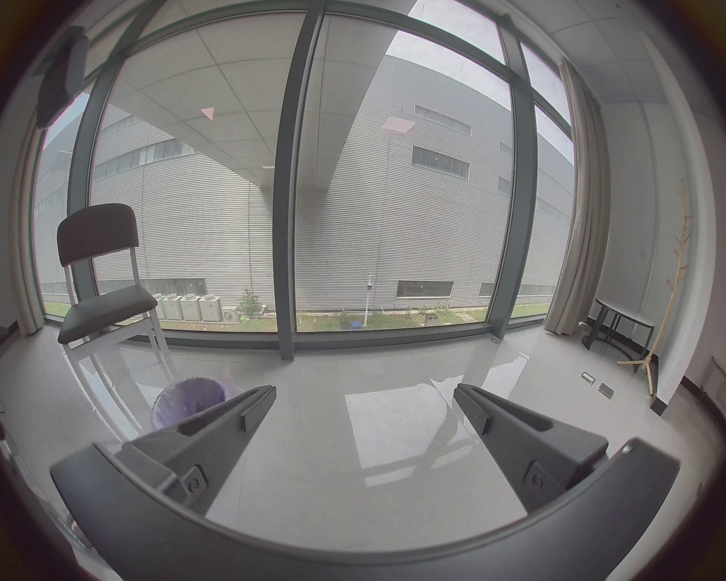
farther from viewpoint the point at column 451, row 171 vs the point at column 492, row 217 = point at column 492, row 217
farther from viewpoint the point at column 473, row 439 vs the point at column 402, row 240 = point at column 402, row 240
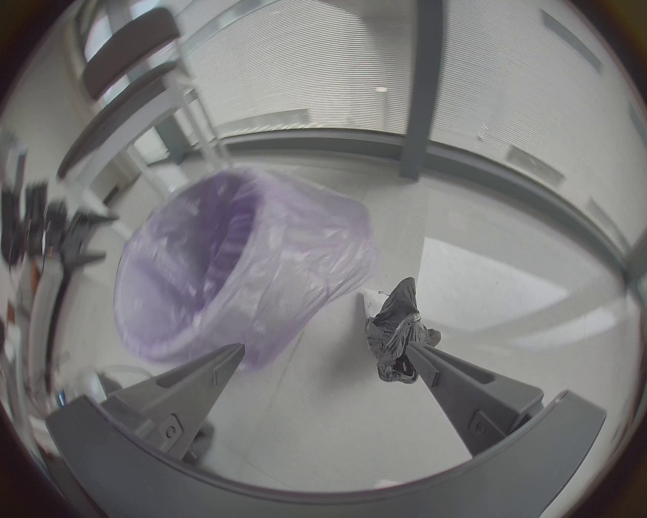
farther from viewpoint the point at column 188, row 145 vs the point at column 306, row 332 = point at column 188, row 145
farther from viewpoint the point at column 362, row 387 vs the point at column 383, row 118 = point at column 383, row 118
